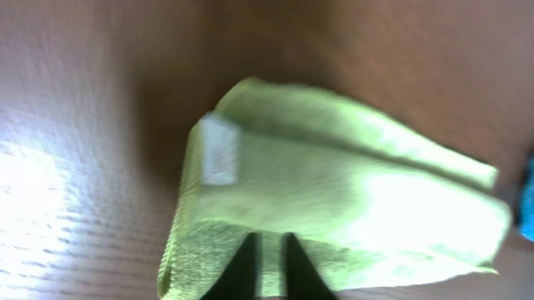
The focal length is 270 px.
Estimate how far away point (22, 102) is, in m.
0.10
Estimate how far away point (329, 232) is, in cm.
18.3
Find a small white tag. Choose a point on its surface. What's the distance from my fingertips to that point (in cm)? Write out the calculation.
Where the fingertips would meet: pixel (266, 246), depth ~ 9.5 cm
Small white tag: pixel (221, 132), depth ~ 13.4 cm
Forward = object depth - fingertip depth = 13.4 - 9.5 = 3.9 cm
Right of the fingertips ~ -2.2 cm
Down from the fingertips ~ -4.3 cm
Straight-line distance = sqrt(forward**2 + right**2 + down**2) = sqrt(3.9**2 + (-2.2)**2 + (-4.3)**2) = 6.2 cm
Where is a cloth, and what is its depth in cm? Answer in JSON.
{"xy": [349, 182], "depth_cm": 18.0}
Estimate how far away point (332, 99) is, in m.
0.17
